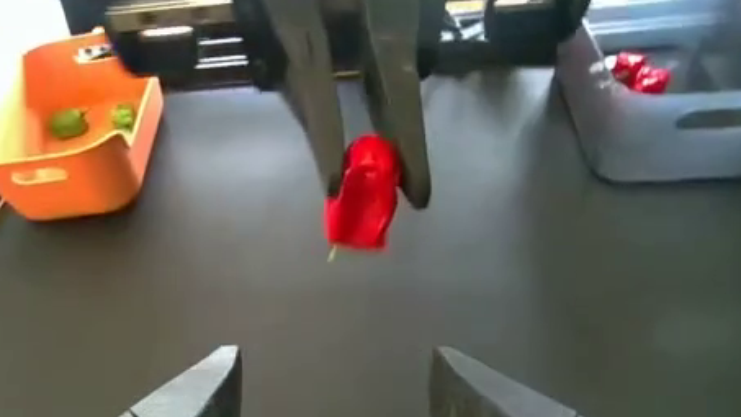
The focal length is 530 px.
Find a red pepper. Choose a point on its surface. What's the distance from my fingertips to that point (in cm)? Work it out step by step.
Where the fingertips would meet: pixel (341, 369), depth ≈ 11.0 cm
Red pepper: pixel (359, 211), depth ≈ 15.6 cm
Ahead = object depth - fingertip depth = 15.6 - 11.0 = 4.6 cm
Right of the fingertips ≈ 0.9 cm
Down from the fingertips ≈ -3.8 cm
Straight-line distance = sqrt(ahead^2 + right^2 + down^2) = sqrt(4.6^2 + 0.9^2 + (-3.8)^2) = 6.0 cm
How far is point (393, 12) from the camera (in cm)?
16.8
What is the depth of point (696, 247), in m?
0.356
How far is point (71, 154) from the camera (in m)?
0.413
